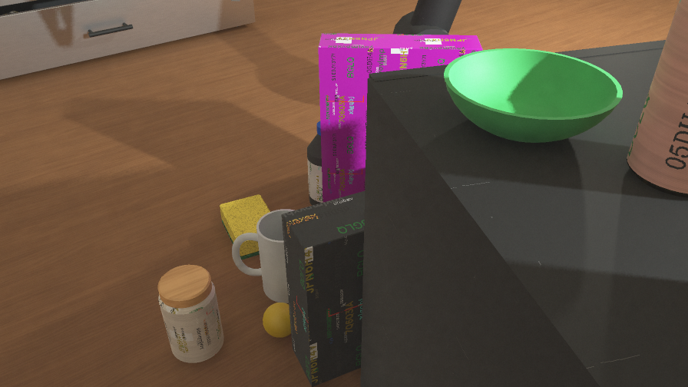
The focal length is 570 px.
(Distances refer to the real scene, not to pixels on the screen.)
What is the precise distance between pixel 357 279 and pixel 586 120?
0.324m

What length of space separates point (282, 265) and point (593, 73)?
0.457 m

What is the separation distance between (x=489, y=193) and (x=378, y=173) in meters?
0.147

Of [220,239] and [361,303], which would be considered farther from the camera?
[220,239]

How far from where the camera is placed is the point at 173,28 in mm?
1512

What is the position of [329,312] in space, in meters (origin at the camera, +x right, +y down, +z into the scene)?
(-0.015, 0.125, 0.594)

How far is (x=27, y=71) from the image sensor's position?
1.347 metres

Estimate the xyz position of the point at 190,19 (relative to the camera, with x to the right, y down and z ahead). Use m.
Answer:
(-0.414, -0.468, 1.527)

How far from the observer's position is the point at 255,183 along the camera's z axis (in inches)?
38.99

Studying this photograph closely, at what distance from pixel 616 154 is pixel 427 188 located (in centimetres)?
11.4

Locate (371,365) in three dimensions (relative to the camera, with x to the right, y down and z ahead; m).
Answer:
(0.028, 0.174, 0.573)

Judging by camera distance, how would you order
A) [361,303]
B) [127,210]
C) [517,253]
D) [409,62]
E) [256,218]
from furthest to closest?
[127,210], [256,218], [409,62], [361,303], [517,253]

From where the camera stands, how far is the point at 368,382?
597 mm

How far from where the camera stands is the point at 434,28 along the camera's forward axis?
926mm

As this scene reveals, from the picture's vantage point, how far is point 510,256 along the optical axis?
10.39 inches

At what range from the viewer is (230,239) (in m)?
0.863

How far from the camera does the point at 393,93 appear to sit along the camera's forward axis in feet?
1.340

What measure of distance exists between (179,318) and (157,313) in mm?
133

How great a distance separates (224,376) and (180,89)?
32.46 inches

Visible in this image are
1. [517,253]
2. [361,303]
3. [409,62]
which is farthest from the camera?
[409,62]

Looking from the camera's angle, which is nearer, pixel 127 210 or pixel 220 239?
pixel 220 239

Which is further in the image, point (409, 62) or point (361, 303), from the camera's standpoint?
point (409, 62)

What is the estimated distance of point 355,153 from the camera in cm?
79.7
